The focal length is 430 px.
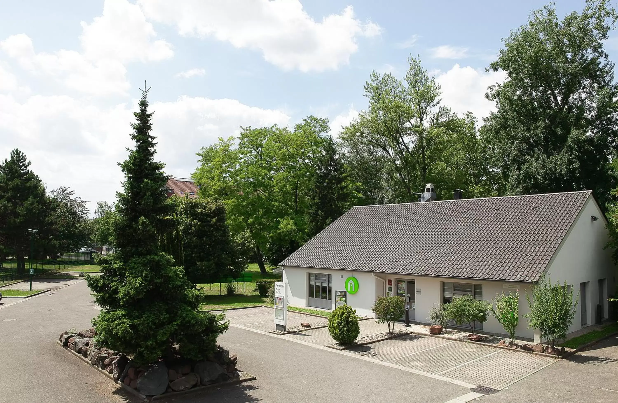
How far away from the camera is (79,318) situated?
73.9 ft

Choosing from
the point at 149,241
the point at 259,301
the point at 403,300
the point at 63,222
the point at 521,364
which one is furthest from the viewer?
the point at 63,222

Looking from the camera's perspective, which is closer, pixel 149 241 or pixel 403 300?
pixel 149 241

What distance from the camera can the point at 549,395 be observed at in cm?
1120

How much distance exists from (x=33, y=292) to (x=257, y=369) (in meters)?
29.6

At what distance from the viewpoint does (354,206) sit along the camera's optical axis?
31.5 m

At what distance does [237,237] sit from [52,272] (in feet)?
96.2

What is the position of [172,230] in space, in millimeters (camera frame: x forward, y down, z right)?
(12172, 808, -3849)

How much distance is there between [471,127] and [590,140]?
46.0ft

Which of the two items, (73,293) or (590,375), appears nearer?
(590,375)

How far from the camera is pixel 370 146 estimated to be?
47.2m

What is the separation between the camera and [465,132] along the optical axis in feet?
141

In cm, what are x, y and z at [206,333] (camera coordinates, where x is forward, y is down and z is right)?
(1155, 353, -275)

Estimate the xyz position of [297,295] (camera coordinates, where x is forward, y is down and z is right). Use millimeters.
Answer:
(26906, 5845, -698)

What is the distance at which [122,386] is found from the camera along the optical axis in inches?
452

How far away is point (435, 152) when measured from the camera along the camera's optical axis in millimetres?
41844

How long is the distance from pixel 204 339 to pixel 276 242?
96.0ft

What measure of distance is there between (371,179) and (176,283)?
3870cm

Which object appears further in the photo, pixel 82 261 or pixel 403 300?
pixel 82 261

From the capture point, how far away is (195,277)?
29828 mm

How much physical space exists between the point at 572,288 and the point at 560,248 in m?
1.92

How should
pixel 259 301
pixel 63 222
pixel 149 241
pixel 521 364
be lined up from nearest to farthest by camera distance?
pixel 149 241
pixel 521 364
pixel 259 301
pixel 63 222

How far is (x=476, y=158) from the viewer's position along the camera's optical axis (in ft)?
135
